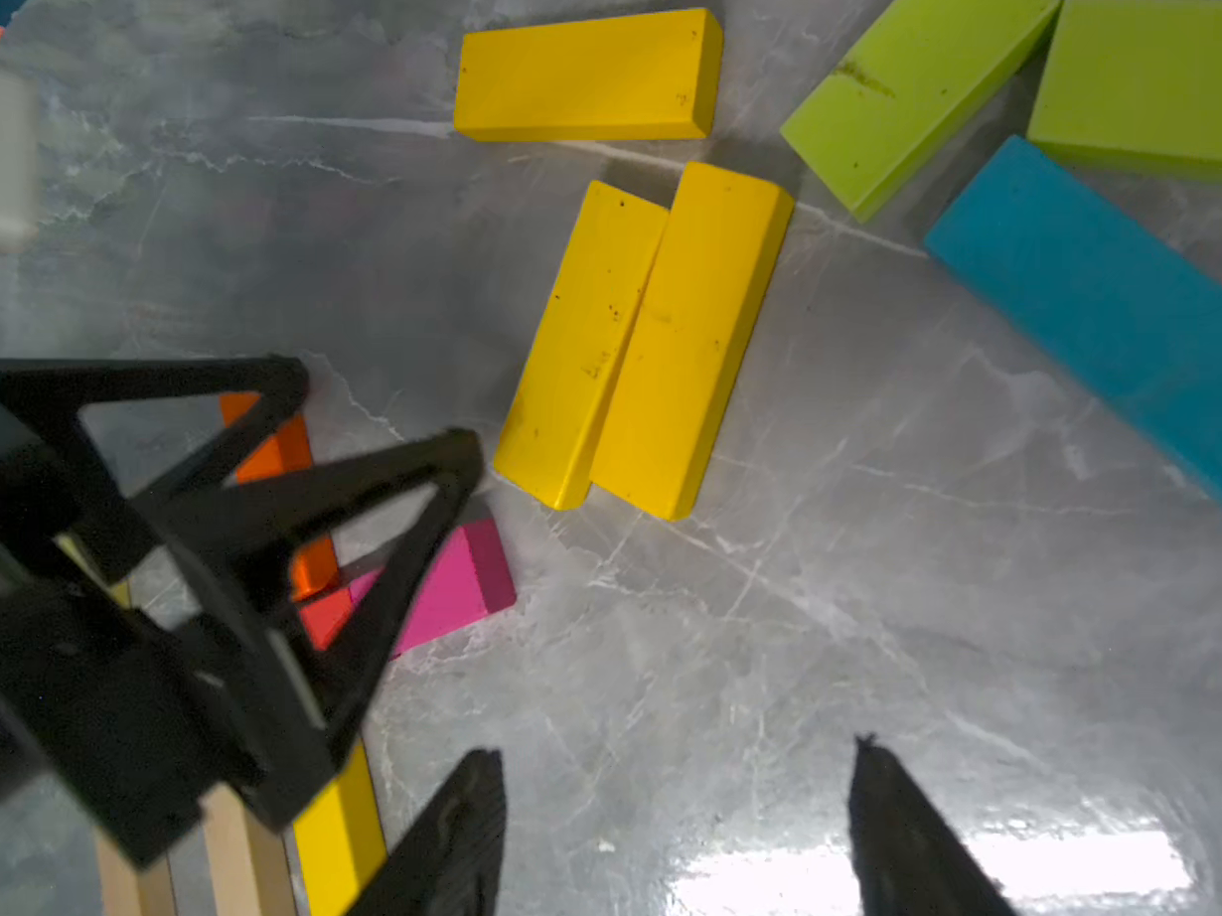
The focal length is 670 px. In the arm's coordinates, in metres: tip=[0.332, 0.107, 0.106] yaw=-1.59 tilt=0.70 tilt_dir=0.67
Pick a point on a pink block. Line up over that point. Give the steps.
Pink block: at (471, 583)
Going straight down, the gripper lands at: (821, 630)
Offset right in the image ≈ -0.109 m
Offset up in the image ≈ 0.004 m
Image right, in the arm's axes = (cos(yaw), sin(yaw)) = (cos(-1.59), sin(-1.59)) = (-0.019, -1.000)
Image up, in the arm's axes = (-sin(yaw), cos(yaw)) = (1.000, -0.019)
Move = offset right × image right + offset up × image up = -0.109 × (-0.019, -1.000) + 0.004 × (1.000, -0.019) = (0.006, 0.109) m
New position = tip + move = (0.332, 0.107) + (0.006, 0.109) = (0.338, 0.216) m
Length of the move = √(0.006² + 0.109²) = 0.109 m
Lined up before moving (within 0.02 m)? 0.109 ≥ 0.02, so no
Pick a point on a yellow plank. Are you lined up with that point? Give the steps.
Yellow plank: at (550, 434)
Going straight down, the gripper lands at: (821, 630)
Offset right in the image ≈ -0.077 m
Offset up in the image ≈ 0.050 m
Image right, in the arm's axes = (cos(yaw), sin(yaw)) = (cos(-1.59), sin(-1.59)) = (-0.019, -1.000)
Image up, in the arm's axes = (-sin(yaw), cos(yaw)) = (1.000, -0.019)
Move = offset right × image right + offset up × image up = -0.077 × (-0.019, -1.000) + 0.050 × (1.000, -0.019) = (0.051, 0.076) m
New position = tip + move = (0.332, 0.107) + (0.051, 0.076) = (0.383, 0.183) m
Length of the move = √(0.051² + 0.076²) = 0.092 m
Lined up (within 0.02 m)? 0.092 ≥ 0.02, so no
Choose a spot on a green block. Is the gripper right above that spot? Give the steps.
Green block: at (961, 29)
Going straight down, the gripper lands at: (821, 630)
Offset right in the image ≈ 0.037 m
Offset up in the image ≈ 0.137 m
Image right, in the arm's axes = (cos(yaw), sin(yaw)) = (cos(-1.59), sin(-1.59)) = (-0.019, -1.000)
Image up, in the arm's axes = (-sin(yaw), cos(yaw)) = (1.000, -0.019)
Move = offset right × image right + offset up × image up = 0.037 × (-0.019, -1.000) + 0.137 × (1.000, -0.019) = (0.136, -0.040) m
New position = tip + move = (0.332, 0.107) + (0.136, -0.040) = (0.468, 0.067) m
Length of the move = √(0.136² + (-0.040)²) = 0.142 m
Lined up (within 0.02 m)? 0.142 ≥ 0.02, so no
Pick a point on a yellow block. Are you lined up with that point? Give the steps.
Yellow block: at (603, 78)
Going straight down, the gripper lands at: (821, 630)
Offset right in the image ≈ -0.059 m
Offset up in the image ≈ 0.147 m
Image right, in the arm's axes = (cos(yaw), sin(yaw)) = (cos(-1.59), sin(-1.59)) = (-0.019, -1.000)
Image up, in the arm's axes = (-sin(yaw), cos(yaw)) = (1.000, -0.019)
Move = offset right × image right + offset up × image up = -0.059 × (-0.019, -1.000) + 0.147 × (1.000, -0.019) = (0.148, 0.056) m
New position = tip + move = (0.332, 0.107) + (0.148, 0.056) = (0.480, 0.163) m
Length of the move = √(0.148² + 0.056²) = 0.158 m
Lined up (within 0.02 m)? 0.158 ≥ 0.02, so no
